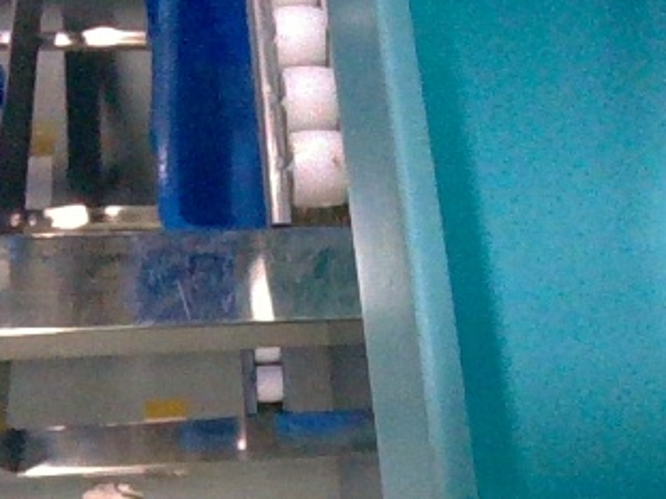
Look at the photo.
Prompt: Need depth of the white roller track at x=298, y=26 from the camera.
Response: 37.6 centimetres.

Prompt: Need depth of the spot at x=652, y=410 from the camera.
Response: 17.9 centimetres.

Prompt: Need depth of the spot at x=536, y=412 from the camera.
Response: 17.6 centimetres.

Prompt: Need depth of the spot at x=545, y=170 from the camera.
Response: 19.0 centimetres.

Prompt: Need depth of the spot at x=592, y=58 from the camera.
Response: 19.7 centimetres.

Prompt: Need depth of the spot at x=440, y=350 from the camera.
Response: 8.1 centimetres.

